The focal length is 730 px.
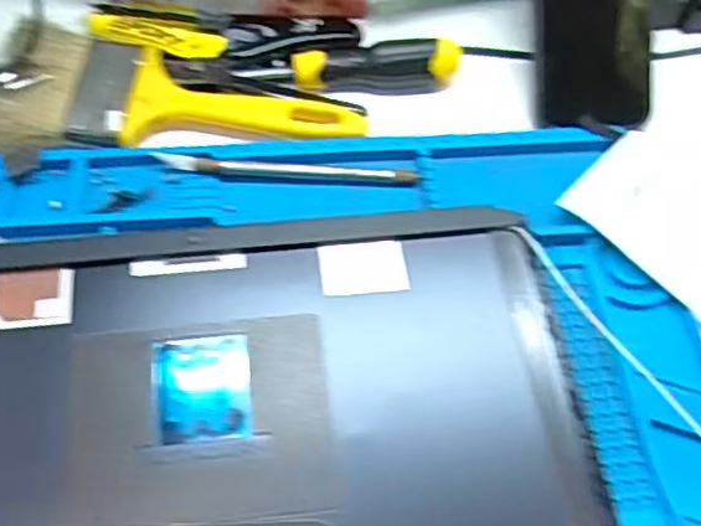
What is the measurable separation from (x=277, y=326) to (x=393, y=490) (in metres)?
0.098

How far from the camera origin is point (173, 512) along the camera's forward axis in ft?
1.049

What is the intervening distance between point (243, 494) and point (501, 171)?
23.8 centimetres

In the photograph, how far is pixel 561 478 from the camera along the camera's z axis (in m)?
0.340

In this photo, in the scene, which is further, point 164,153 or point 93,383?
point 164,153

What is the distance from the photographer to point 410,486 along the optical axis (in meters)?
0.334

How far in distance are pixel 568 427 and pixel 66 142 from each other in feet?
1.035

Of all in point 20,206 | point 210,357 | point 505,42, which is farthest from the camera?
point 505,42

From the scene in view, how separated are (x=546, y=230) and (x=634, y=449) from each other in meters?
0.128

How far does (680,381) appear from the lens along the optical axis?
0.377 meters

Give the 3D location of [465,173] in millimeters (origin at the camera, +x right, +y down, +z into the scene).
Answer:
(68, -53, 435)

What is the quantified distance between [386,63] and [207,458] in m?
0.268

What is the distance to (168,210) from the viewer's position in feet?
1.348

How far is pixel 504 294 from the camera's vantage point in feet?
1.267

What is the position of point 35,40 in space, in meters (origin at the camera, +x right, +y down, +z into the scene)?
(-0.191, -0.135, 0.437)

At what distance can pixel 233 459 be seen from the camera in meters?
0.334

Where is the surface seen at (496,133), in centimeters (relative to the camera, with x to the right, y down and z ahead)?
(9.2, -8.2, 46.3)

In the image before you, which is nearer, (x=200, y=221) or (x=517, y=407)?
(x=517, y=407)

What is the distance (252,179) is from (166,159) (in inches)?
2.02

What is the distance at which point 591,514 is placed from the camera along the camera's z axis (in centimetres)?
33.2

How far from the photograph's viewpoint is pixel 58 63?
0.437m

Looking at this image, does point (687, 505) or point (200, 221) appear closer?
point (687, 505)

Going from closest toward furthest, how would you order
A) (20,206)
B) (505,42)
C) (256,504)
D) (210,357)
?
1. (256,504)
2. (210,357)
3. (20,206)
4. (505,42)
